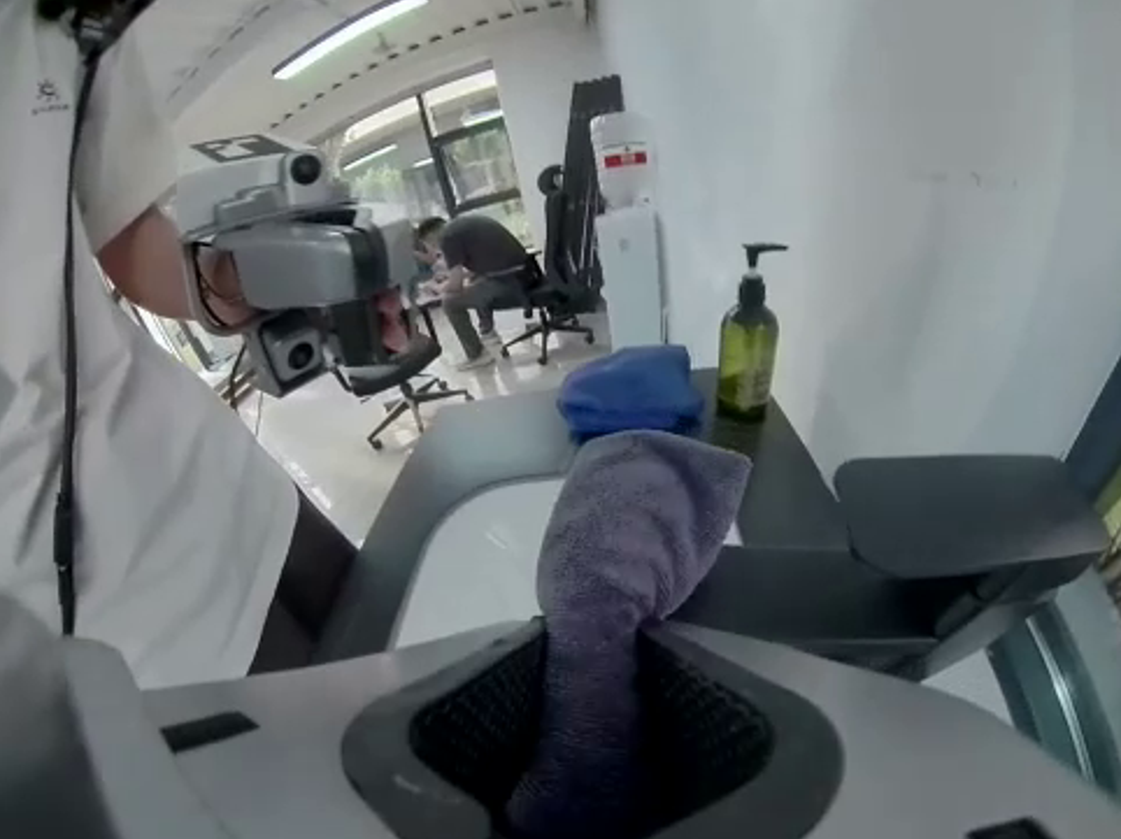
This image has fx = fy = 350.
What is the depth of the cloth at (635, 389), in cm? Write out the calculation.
True size ≈ 15.6 cm
Opposite edges: (558, 393), (693, 387)
Size in the image = √((693 − 558)² + (393 − 387)²) = 135 px
Distance from the camera = focal length × true size / size in the image = 350 × 15.6 / 135 = 40.4 cm
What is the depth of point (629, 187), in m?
1.39
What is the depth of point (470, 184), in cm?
329.7
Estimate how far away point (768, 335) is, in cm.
31.6
